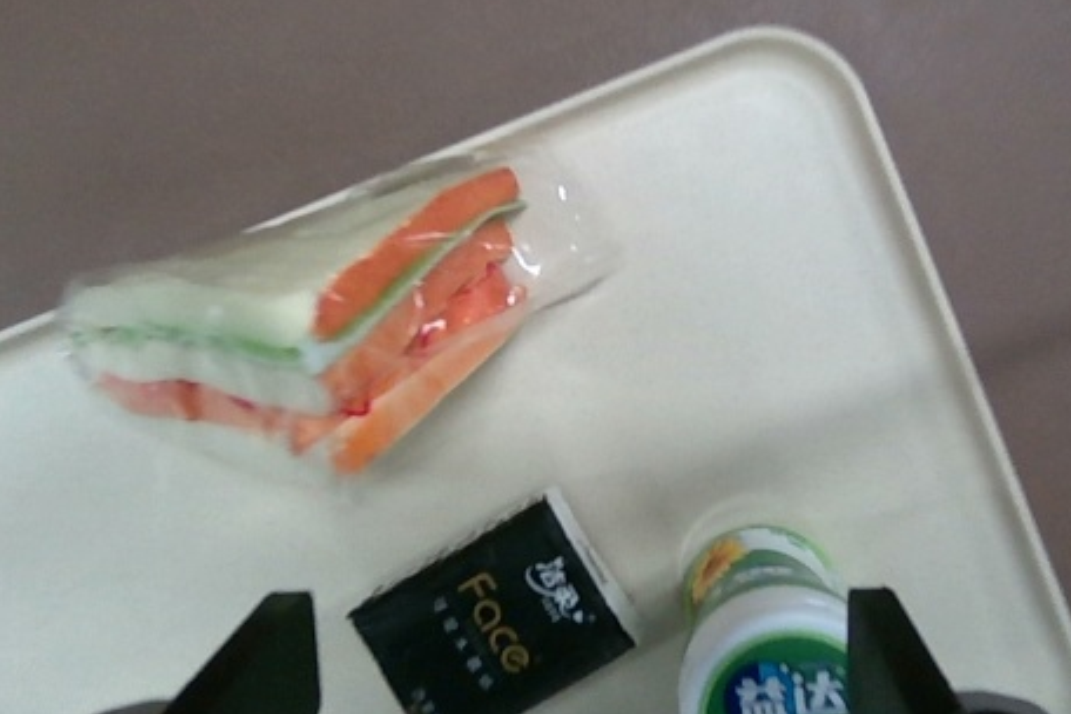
Which is nearer to the camera, would you say: the black packet or the green gum? -> the green gum
How far off is the black packet at column 494, row 623 from the green gum at column 773, row 689? Answer in centimetres. -> 9.5 cm
narrower than 4 cm, the black packet? (yes/no) -> no
